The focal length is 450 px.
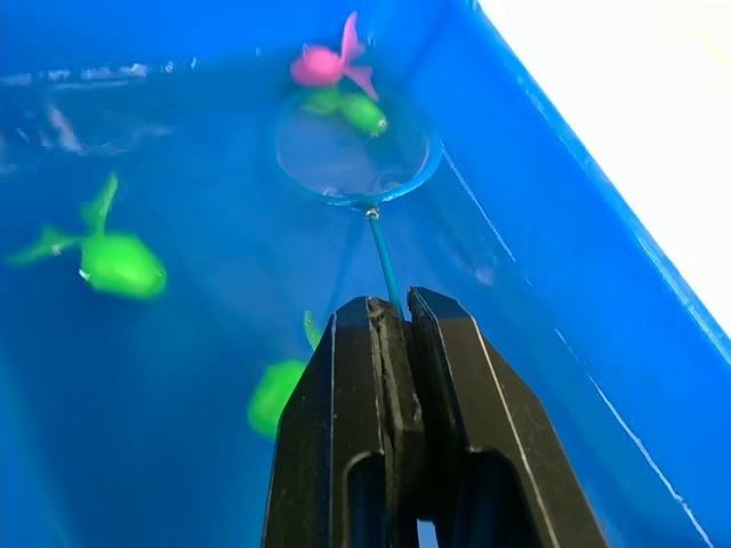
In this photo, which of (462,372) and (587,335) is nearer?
(462,372)

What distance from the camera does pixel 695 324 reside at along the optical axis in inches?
5.56

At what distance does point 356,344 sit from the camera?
0.226ft

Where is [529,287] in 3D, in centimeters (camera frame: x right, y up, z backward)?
(6.8, -0.7, -18.7)

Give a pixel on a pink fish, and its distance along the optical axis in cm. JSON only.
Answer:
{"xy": [326, 64], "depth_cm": 19.3}

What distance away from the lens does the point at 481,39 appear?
171 mm

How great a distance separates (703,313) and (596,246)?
0.039m

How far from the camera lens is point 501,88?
0.171 metres

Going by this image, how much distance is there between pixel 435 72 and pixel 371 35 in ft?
0.117

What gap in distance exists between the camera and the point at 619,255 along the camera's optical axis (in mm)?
155

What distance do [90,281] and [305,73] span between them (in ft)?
0.397

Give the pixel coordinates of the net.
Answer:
(356,158)

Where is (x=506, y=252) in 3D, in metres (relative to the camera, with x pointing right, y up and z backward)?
(0.060, 0.008, -0.191)

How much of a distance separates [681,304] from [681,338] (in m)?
0.012

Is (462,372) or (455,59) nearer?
(462,372)

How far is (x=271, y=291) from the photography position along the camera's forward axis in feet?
0.513

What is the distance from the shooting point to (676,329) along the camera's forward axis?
0.146 metres

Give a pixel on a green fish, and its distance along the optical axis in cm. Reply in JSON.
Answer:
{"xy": [356, 111], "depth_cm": 19.6}

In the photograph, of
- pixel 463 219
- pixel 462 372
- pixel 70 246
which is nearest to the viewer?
pixel 462 372

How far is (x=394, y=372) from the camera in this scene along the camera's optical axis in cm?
6.7
